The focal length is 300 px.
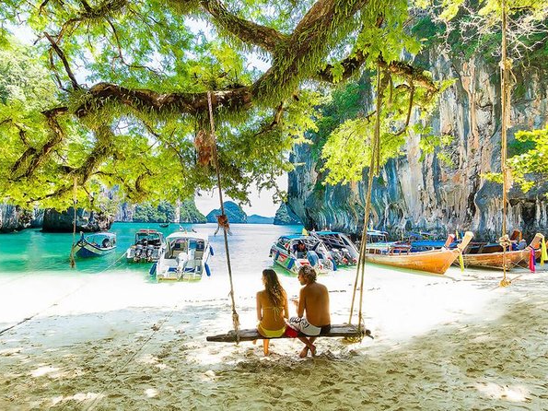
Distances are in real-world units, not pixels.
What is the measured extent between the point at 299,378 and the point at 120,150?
554 cm

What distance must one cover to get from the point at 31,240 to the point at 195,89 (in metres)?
39.3

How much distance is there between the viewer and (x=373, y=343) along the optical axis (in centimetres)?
414

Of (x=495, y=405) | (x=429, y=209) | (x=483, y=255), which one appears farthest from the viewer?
(x=429, y=209)

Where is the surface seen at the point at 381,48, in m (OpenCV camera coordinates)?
(1.04, -1.52, 2.87)

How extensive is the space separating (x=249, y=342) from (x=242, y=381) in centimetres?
133

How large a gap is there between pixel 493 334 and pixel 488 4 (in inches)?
237

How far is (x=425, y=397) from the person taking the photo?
8.73 feet

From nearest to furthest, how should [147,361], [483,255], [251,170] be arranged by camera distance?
[147,361] → [251,170] → [483,255]

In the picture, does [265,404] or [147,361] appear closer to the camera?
[265,404]

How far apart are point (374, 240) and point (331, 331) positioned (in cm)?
2907

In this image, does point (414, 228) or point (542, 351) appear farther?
point (414, 228)

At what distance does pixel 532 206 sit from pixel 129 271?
77.0 feet

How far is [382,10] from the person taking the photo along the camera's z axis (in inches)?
100

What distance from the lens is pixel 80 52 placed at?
699 cm

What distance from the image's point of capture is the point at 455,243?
1768 centimetres

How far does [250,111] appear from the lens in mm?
4215

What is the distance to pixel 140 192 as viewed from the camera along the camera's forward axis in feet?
24.1

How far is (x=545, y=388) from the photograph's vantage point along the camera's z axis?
2.64m

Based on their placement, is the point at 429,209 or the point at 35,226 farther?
the point at 35,226

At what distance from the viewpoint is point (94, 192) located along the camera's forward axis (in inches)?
326

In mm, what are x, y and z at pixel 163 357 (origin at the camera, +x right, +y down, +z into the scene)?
(-1452, 1991, 3903)

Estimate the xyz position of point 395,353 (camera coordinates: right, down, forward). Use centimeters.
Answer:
(151, 184, 369)
